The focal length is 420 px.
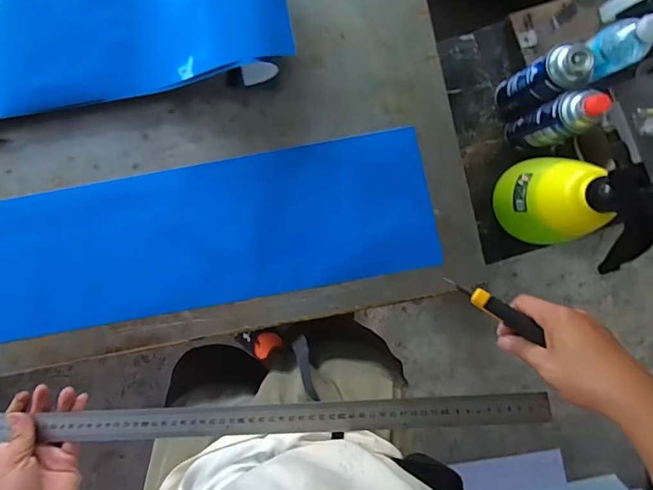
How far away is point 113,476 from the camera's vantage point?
128.2cm

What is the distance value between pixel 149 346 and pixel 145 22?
1.486 feet

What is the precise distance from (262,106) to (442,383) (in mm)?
1132

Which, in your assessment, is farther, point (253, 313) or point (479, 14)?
point (479, 14)

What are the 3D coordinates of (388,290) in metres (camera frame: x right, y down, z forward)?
(0.084, 0.062, 0.617)

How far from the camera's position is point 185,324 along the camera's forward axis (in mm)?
586

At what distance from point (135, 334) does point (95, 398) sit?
922mm

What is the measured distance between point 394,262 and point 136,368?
3.465ft

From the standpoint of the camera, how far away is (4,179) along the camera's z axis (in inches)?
22.01

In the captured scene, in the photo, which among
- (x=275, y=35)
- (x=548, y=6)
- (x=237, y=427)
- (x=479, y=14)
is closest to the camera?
(x=237, y=427)

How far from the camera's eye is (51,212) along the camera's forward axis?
57.9cm

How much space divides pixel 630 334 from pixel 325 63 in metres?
1.364

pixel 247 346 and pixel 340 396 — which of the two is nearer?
pixel 340 396

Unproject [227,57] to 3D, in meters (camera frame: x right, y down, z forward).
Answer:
(-0.139, -0.263, 0.560)

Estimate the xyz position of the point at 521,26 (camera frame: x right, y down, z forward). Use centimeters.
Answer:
(34.3, -39.0, 76.1)

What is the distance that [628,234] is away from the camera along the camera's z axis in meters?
0.573

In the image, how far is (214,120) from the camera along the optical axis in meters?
0.584

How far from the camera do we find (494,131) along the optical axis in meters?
0.788

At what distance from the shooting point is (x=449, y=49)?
768mm

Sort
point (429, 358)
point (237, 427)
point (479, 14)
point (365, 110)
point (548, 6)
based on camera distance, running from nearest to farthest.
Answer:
1. point (237, 427)
2. point (365, 110)
3. point (548, 6)
4. point (479, 14)
5. point (429, 358)

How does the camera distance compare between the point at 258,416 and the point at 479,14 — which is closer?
the point at 258,416

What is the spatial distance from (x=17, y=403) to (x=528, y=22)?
0.948 metres

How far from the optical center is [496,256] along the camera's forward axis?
78.1 centimetres
